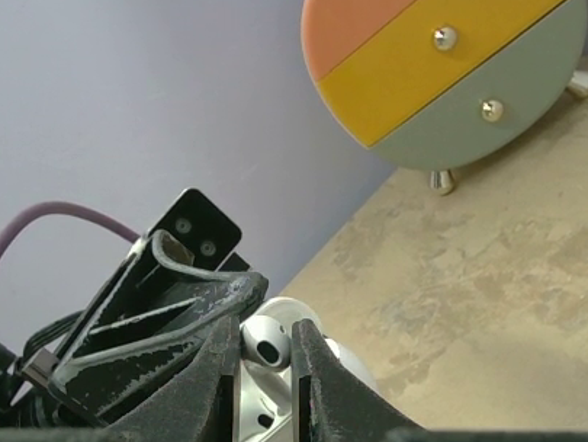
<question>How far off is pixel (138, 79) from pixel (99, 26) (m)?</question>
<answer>~0.068 m</answer>
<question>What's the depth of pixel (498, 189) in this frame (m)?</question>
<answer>~0.537 m</answer>
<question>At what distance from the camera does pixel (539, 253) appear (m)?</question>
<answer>~0.434 m</answer>
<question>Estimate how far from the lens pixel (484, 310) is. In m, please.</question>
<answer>~0.427 m</answer>
